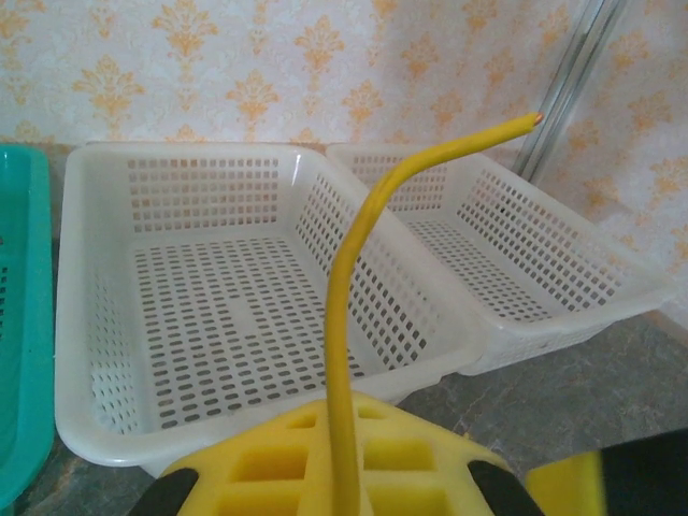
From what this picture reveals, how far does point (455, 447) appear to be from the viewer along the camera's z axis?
6.7 centimetres

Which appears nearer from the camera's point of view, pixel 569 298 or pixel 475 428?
pixel 475 428

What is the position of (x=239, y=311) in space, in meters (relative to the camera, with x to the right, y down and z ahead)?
(-0.096, 0.050, 0.408)

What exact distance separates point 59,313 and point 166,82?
0.275m

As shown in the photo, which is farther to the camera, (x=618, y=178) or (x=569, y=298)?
(x=618, y=178)

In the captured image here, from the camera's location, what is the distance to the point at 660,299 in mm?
389

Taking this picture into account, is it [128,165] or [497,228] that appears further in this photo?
[497,228]

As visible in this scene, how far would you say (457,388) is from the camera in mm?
392

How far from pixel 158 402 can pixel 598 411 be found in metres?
0.397

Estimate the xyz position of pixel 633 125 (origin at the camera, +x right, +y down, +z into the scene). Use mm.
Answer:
(420, -191, 597)

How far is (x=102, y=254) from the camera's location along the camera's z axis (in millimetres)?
347

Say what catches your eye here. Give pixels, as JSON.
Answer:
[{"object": "yellow strand", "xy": [342, 324]}]

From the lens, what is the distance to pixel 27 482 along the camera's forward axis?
17.1 cm

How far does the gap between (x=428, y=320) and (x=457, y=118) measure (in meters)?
0.400

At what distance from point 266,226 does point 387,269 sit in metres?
0.202

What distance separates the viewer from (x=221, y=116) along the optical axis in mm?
465

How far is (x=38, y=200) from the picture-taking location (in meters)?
0.324

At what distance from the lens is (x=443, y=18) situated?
1.693 feet
